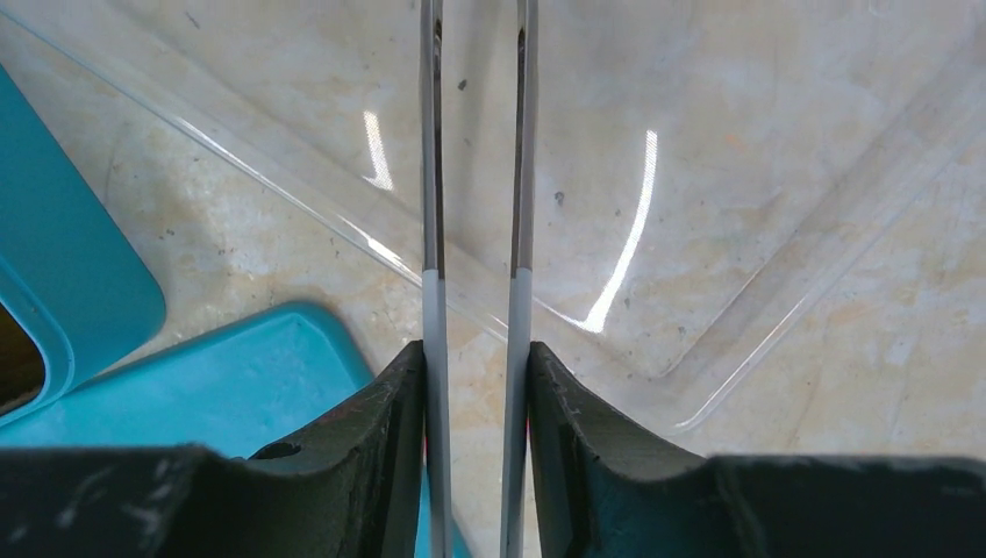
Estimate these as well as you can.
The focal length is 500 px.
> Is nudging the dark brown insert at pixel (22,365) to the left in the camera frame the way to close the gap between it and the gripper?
No
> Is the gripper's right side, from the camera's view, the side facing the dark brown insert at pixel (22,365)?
No
